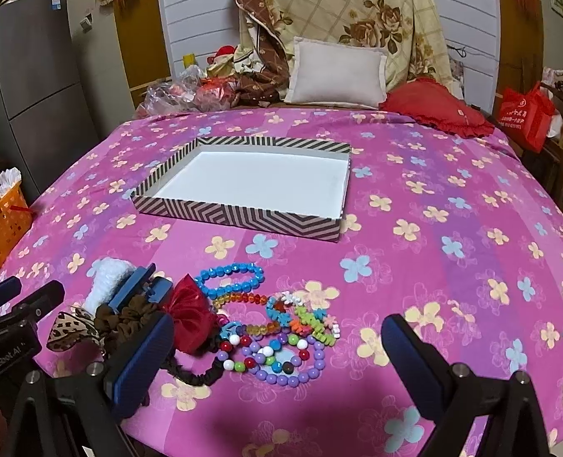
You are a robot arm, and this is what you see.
In this image, the depth of pixel (308, 424) is roughly 15.4 cm.
Seen from the camera, pixel (201, 433) lies at a depth of 14.8 cm.
Of pixel (277, 282) and pixel (131, 423), the one sitting further away is pixel (277, 282).
From pixel (221, 429) to pixel (131, 423) it is 8.7 cm.
The distance of pixel (201, 433) from pixel (280, 261) is about 19.8 cm.
The distance between the lens and pixel (342, 124) is 58.8 cm.
In this image, the depth of pixel (280, 261) is roughly 28.5 cm.
The distance separating pixel (342, 124) and pixel (277, 282) is roughly 48.2 cm.
